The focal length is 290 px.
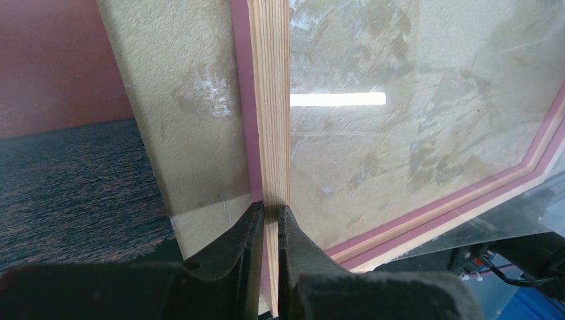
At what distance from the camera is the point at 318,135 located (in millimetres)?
161

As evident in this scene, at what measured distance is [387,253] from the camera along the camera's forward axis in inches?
9.74

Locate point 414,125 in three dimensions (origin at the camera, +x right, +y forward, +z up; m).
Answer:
(0.088, 0.197, 0.026)

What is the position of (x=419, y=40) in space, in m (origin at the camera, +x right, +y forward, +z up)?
(0.075, 0.161, 0.069)

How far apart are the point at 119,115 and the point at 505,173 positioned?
1.192ft

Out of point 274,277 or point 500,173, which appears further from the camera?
point 500,173

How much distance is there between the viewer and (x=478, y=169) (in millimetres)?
277

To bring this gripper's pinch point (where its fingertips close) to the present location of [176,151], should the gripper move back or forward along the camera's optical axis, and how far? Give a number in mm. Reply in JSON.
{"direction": "back", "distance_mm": 20}

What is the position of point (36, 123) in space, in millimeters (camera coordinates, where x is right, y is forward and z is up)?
(-85, 96, 13)

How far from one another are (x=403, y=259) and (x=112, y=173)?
0.931 feet

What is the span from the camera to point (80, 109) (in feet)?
0.327

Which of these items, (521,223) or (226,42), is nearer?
(226,42)

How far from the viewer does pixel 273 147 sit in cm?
13.0

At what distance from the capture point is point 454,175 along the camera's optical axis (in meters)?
0.260

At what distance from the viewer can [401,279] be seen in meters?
0.032

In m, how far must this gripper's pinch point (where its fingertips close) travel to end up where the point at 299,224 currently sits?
0.050

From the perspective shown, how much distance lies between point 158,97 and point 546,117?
356mm

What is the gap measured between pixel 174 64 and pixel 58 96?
0.040 m

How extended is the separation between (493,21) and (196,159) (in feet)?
0.657

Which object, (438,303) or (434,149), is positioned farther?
(434,149)

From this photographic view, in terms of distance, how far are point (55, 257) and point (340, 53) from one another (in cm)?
15.9

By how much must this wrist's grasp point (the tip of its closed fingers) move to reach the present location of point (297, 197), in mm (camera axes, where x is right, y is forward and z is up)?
(15, 31, 2)

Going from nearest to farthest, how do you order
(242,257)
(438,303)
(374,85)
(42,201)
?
1. (438,303)
2. (242,257)
3. (42,201)
4. (374,85)

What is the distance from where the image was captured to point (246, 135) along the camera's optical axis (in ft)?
0.449

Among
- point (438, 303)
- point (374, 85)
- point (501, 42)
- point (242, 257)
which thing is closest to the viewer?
point (438, 303)

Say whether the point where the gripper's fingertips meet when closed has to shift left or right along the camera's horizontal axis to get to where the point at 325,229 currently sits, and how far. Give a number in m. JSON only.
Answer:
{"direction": "right", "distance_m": 0.036}

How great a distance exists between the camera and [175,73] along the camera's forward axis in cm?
11.2
